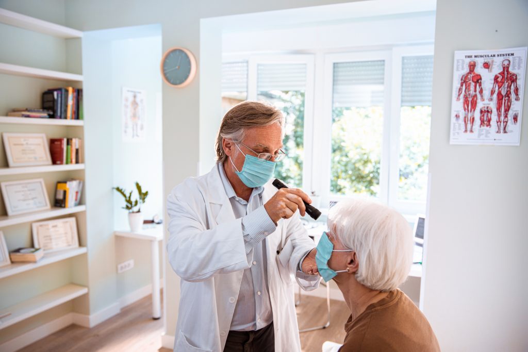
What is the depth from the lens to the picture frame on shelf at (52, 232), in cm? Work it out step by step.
Opposite edges: (32, 238), (77, 231)
Real size across the line of sight ≈ 37.1 cm
Apparent size = √((77 - 32)² + (238 - 231)²) = 46 px
Focal length ≈ 390 px
Distance = focal length × real size / apparent size = 390 × 37.1 / 46 = 314.5 cm
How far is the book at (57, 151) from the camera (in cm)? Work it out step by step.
Opposite edges: (57, 138), (58, 164)
Real size across the line of sight ≈ 21.0 cm
Apparent size = √((58 - 57)² + (164 - 138)²) = 26 px
Distance = focal length × real size / apparent size = 390 × 21.0 / 26 = 315.0 cm
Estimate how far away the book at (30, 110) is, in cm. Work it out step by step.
Opposite edges: (13, 109), (52, 112)
Real size across the line of sight ≈ 28.8 cm
Apparent size = √((52 - 13)² + (112 - 109)²) = 39 px
Distance = focal length × real size / apparent size = 390 × 28.8 / 39 = 288.0 cm
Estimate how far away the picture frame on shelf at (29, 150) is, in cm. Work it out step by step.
Opposite edges: (4, 150), (49, 150)
Real size across the line of sight ≈ 33.1 cm
Apparent size = 49 - 4 = 45 px
Distance = focal length × real size / apparent size = 390 × 33.1 / 45 = 286.9 cm
